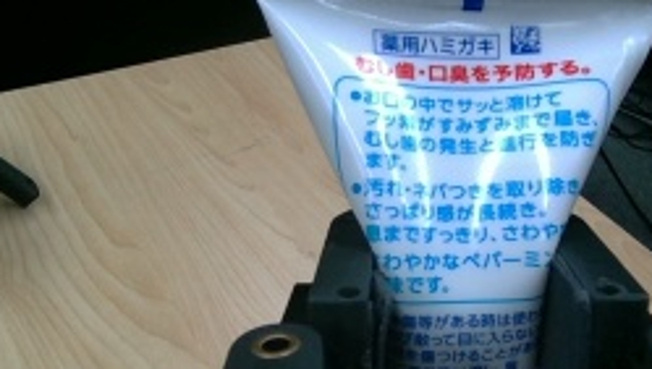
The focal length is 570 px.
pixel (x=648, y=87) to the tube at (x=470, y=158) straight line: 87.1 inches
the tube at (x=470, y=158) depth: 3.2 inches
pixel (x=645, y=147) ↔ pixel (x=231, y=111) distance: 63.9 inches
